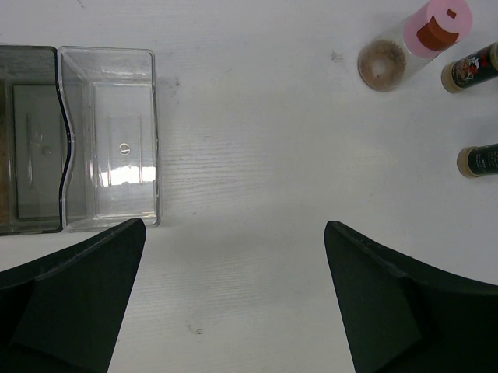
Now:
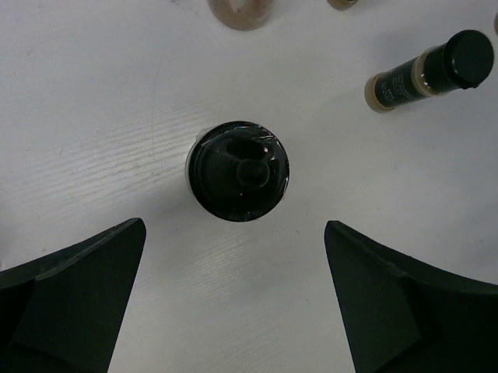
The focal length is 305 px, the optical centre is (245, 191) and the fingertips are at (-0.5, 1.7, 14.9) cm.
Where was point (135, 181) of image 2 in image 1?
[273, 180]
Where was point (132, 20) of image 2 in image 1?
[302, 65]
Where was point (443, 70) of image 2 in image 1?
out of view
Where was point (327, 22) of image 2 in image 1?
[439, 100]
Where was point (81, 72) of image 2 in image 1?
[258, 92]
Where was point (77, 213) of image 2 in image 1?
[225, 192]
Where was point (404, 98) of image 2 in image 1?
[495, 169]
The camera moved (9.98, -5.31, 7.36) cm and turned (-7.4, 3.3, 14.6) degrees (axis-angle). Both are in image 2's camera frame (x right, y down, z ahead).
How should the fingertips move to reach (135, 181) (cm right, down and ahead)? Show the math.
Match in image 1: (273, 180)
Lens distortion: small
Corrected for the turn = (273, 180) rotated by (7.4, -3.3, -14.6) degrees = (247, 136)
Disparity in x = 247 - 135 = 112 px
Pixels from centre = 247 - 245 = 2 px
Depth = (focal length * move right - pixels from centre * move ahead) / disparity = (305 * 9.98 - 2 * 7.36) / 112 = (3043.9 - 14.72) / 112 = 3029.18 / 112 = 27.0 cm
Right of the camera = (x - centre x) * depth / focal length = (135 - 245) * 27.0 / 305 = -9.7 cm
Down from the camera = (y - centre y) * depth / focal length = (181 - 191) * 27.0 / 305 = -0.9 cm
Offset = (right, down, depth) - fingertips = (-9.7, -0.9, 27.0) - (-0.5, 1.7, 14.9) = (-9.2, -2.6, 12.1) cm
Is that point where the fingertips would close? no
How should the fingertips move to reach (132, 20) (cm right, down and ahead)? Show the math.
Match in image 1: (302, 65)
Lens distortion: small
Corrected for the turn = (302, 65) rotated by (7.4, -3.3, -14.6) degrees = (247, 8)
Disparity in x = 247 - 132 = 115 px
Pixels from centre = 247 - 245 = 2 px
Depth = (focal length * move right - pixels from centre * move ahead) / disparity = (305 * 9.98 - 2 * 7.36) / 115 = (3043.9 - 14.72) / 115 = 3029.18 / 115 = 26.3 cm
Right of the camera ~ -9.9 cm
Down from the camera ~ -15.0 cm
Offset = (right, down, depth) - fingertips = (-9.9, -15.0, 26.3) - (-0.5, 1.7, 14.9) = (-9.4, -16.7, 11.4) cm
Is that point where the fingertips would close? no
